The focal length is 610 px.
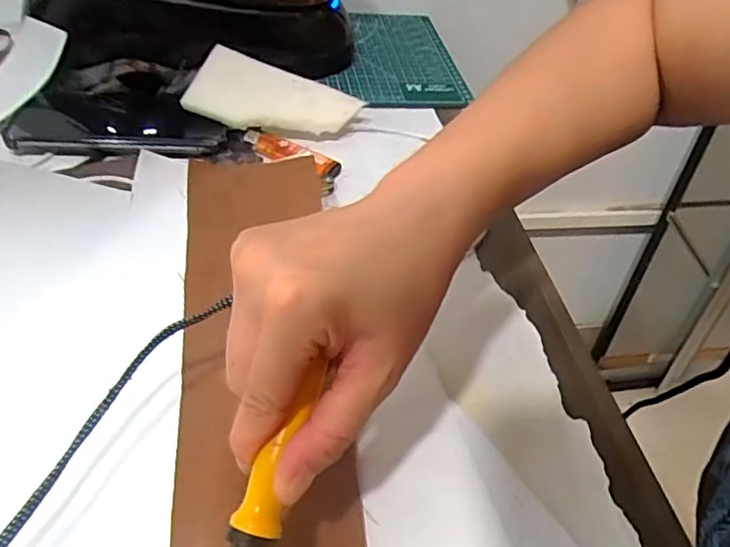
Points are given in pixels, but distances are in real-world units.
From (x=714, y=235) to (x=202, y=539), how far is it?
3.360 feet

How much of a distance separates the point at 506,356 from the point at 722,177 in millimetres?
769

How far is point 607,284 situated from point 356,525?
1.00m

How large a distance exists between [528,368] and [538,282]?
81mm

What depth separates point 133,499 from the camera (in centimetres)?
28.3

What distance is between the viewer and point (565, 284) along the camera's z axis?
3.753 ft

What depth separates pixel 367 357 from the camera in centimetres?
23.5

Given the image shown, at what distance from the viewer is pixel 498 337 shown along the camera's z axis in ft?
1.24

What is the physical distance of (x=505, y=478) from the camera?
30.0 centimetres

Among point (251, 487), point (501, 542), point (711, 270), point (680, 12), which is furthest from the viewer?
point (711, 270)

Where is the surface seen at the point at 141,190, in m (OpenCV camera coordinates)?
(-0.145, -0.054, 0.391)

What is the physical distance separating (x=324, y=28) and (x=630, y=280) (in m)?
0.80

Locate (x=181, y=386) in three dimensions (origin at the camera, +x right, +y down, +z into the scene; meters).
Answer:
(-0.096, 0.059, 0.317)

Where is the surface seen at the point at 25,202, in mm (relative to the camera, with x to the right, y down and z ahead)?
(-191, -40, 341)

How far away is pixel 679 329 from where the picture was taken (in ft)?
3.88

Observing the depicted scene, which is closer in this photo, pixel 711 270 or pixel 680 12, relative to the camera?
pixel 680 12

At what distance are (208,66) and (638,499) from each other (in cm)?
43.9

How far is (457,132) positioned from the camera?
0.968ft

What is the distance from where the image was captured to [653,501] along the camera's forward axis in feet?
1.00

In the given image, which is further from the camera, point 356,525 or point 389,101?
point 389,101

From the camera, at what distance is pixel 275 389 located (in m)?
0.22

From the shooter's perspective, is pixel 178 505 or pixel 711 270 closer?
pixel 178 505

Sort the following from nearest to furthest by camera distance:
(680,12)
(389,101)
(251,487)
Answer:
(251,487) < (680,12) < (389,101)
